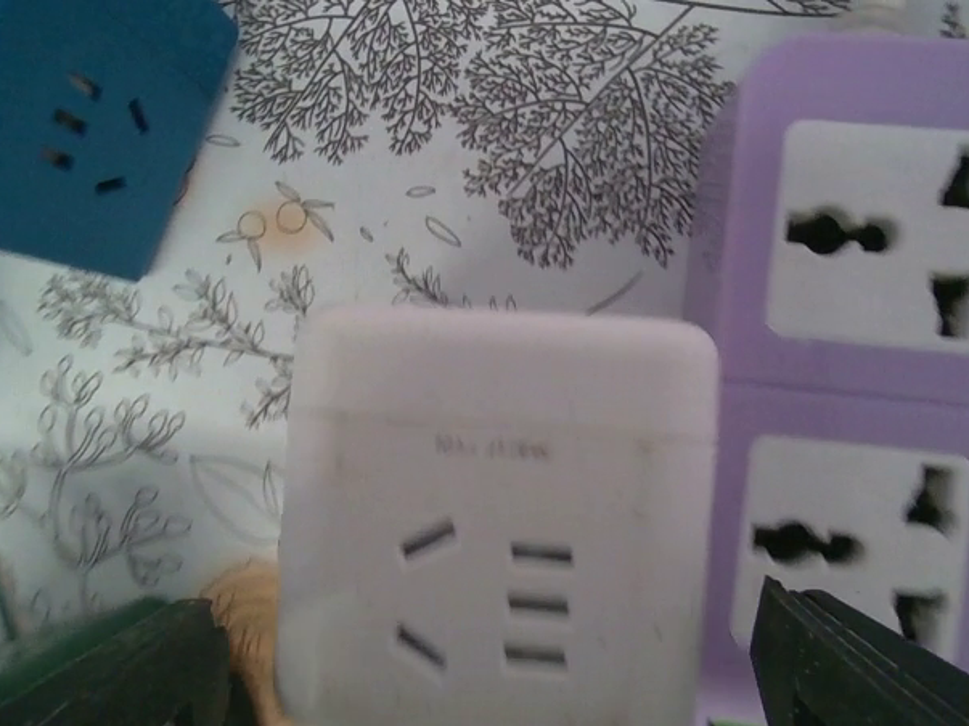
Suppose the fingertips of the gripper sit at the origin. Along the camera axes, x right, y down, z forward, where is the purple power strip, in cm? -> (6.1, -3.3, 1.0)
Find x, y, z, in cm, such that the adapter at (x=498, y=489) is at the fingertip point plus (x, y, z) along the camera axes x right, y down, z forward. -> (-0.1, -2.2, -1.0)
